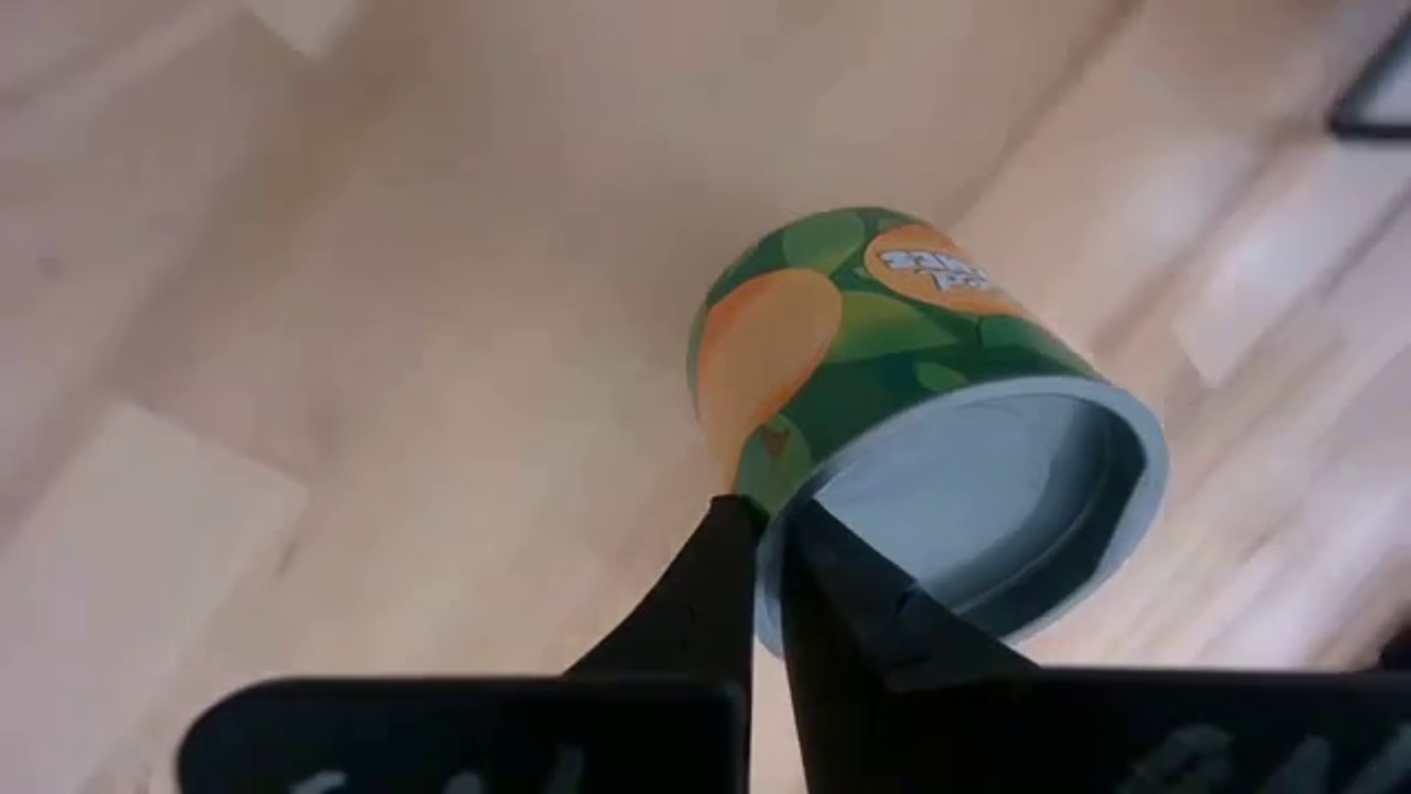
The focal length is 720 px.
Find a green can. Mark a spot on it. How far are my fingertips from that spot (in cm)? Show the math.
Where the fingertips would meet: pixel (768, 525), depth ≈ 10.9 cm
Green can: pixel (898, 404), depth ≈ 9.9 cm
Forward = object depth − fingertip depth = 9.9 − 10.9 = -1.0 cm
Right of the fingertips ≈ 1.7 cm
Down from the fingertips ≈ -1.8 cm
Total distance = √(forward² + right² + down²) = √((-1.0)² + 1.7² + (-1.8)²) = 2.7 cm
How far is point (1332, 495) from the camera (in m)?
0.309
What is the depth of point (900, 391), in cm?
10.1
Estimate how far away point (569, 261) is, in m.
0.166
